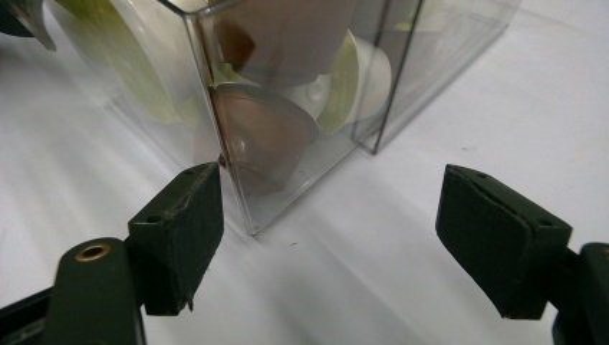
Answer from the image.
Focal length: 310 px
Q: Is the gap between the camera and the spot at pixel (x=161, y=207) smaller than 9cm? (Y/N)
A: Y.
Q: Is the gap between the camera and the spot at pixel (x=220, y=81) smaller than 3cm? (Y/N)
A: N.
Q: Is the gap between the camera and the spot at pixel (x=236, y=302) smaller than 10cm? (Y/N)
A: N.
Q: Is the gap between the camera and the spot at pixel (x=171, y=296) smaller than 3cm? (Y/N)
A: N.
Q: Is the gap between the camera and the spot at pixel (x=387, y=150) smaller than 9.3cm? (Y/N)
A: N.
Q: Is the gap between the camera and the spot at pixel (x=500, y=140) smaller than 30cm? (Y/N)
A: Y.
